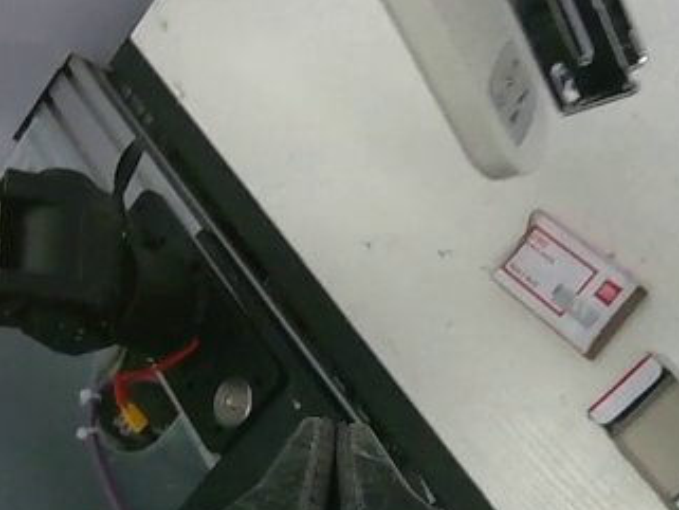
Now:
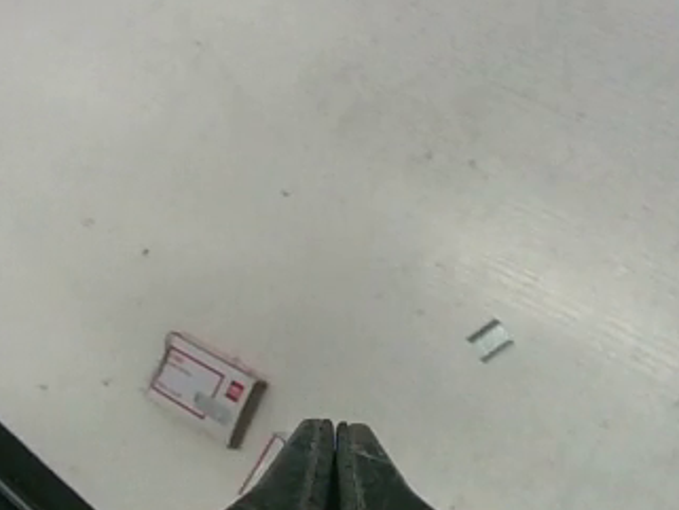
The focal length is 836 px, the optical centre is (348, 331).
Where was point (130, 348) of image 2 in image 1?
[479, 219]
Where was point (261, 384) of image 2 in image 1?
[641, 291]
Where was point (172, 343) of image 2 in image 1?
[537, 223]
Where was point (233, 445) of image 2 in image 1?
[590, 354]
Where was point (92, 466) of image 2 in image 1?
[408, 341]
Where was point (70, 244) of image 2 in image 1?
[429, 93]
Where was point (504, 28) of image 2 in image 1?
out of view
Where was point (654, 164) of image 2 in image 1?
out of view
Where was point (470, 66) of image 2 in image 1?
out of view
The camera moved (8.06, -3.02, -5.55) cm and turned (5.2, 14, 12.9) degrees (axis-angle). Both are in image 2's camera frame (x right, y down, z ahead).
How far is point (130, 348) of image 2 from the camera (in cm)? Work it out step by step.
Match in image 1: (479, 219)
Lens distortion: small
Corrected for the turn = (479, 219) rotated by (-5.2, -14, -12.9) degrees = (255, 292)
Shift in x = 255 - 130 = 125 px
Pixels from centre = 255 - 348 = -93 px
Depth = (focal length * move right - pixels from centre * move ahead) / shift = (836 * 8.06 - (-93) * (-5.55)) / 125 = (6738.16 - 516.15) / 125 = 6222.01 / 125 = 49.8 cm
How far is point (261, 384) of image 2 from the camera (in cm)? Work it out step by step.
Match in image 1: (641, 291)
Lens distortion: small
Corrected for the turn = (641, 291) rotated by (-5.2, -14, -12.9) degrees = (420, 328)
Shift in x = 420 - 261 = 159 px
Pixels from centre = 420 - 348 = 72 px
Depth = (focal length * move right - pixels from centre * move ahead) / shift = (836 * 8.06 - 72 * (-5.55)) / 159 = (6738.16 - (-399.6)) / 159 = 7137.76 / 159 = 44.9 cm
